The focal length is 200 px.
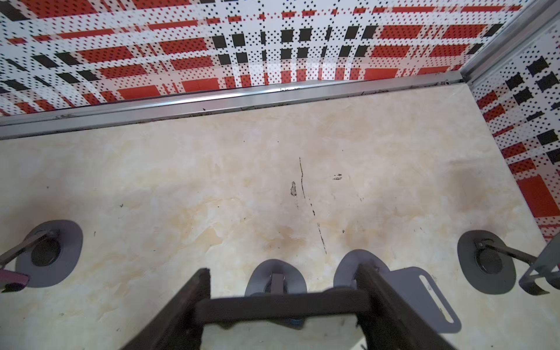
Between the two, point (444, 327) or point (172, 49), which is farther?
point (172, 49)

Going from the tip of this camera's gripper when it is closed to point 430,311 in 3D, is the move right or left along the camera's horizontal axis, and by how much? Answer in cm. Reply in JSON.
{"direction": "right", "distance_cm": 13.8}

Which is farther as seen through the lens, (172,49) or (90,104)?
(90,104)

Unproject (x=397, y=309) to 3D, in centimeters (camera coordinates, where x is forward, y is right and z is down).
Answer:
(6.5, 3.8, 4.4)

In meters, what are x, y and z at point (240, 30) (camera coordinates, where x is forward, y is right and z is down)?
(0.299, -0.065, -0.200)

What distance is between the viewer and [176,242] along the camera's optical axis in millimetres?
285

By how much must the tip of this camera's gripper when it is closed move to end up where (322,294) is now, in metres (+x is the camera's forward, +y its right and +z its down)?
(-0.022, 0.015, -0.007)

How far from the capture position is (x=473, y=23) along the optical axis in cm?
33.2

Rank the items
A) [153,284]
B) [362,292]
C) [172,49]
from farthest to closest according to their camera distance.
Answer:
[172,49], [153,284], [362,292]

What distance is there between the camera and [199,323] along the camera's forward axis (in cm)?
6.6

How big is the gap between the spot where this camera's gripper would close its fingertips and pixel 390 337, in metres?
0.046

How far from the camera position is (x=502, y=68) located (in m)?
0.381

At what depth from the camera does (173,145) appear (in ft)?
1.073

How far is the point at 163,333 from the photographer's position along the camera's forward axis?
6.0 centimetres

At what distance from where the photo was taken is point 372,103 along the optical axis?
36.6 cm

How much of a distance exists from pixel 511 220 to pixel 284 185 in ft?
1.197

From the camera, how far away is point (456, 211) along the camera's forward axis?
1.027 ft

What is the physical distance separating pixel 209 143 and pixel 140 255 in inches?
7.22

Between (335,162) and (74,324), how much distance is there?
415 millimetres

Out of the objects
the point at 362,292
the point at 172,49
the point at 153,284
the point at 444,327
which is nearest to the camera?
the point at 362,292

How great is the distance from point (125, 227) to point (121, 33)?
25.9 cm

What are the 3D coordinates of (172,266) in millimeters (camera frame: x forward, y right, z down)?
(276, -157, 127)

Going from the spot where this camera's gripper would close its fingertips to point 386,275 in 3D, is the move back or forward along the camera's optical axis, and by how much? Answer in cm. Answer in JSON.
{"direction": "forward", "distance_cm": 11.0}

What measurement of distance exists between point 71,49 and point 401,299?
45.6 centimetres

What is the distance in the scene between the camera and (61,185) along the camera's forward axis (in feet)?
0.991

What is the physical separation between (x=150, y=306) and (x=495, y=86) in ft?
2.307

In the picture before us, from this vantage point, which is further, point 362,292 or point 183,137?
point 183,137
